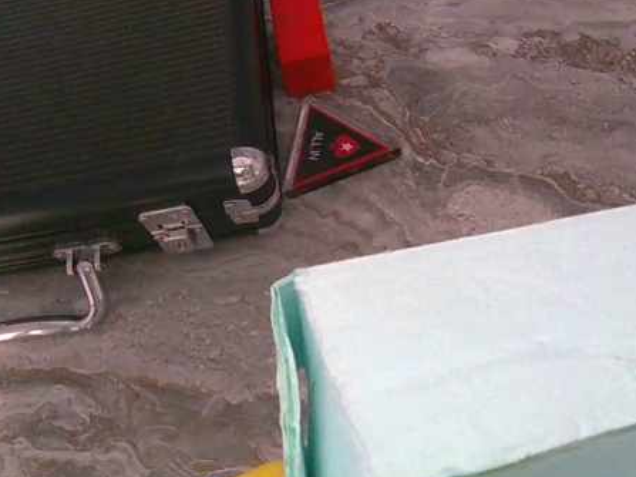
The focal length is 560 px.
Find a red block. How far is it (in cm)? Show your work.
Position in the image: (302, 46)
Endpoints: (276, 46), (326, 36)
Span in the image = sqrt((326 - 276)^2 + (46 - 36)^2) = 51 px
Actual span ≈ 3.0 cm
Depth = focal length * actual span / span in the image = 560 * 3.0 / 51 = 32.9 cm
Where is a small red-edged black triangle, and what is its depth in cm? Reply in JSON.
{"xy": [330, 151], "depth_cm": 31.7}
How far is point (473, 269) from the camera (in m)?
0.08
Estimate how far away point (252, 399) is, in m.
0.28
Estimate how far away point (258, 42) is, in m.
0.29
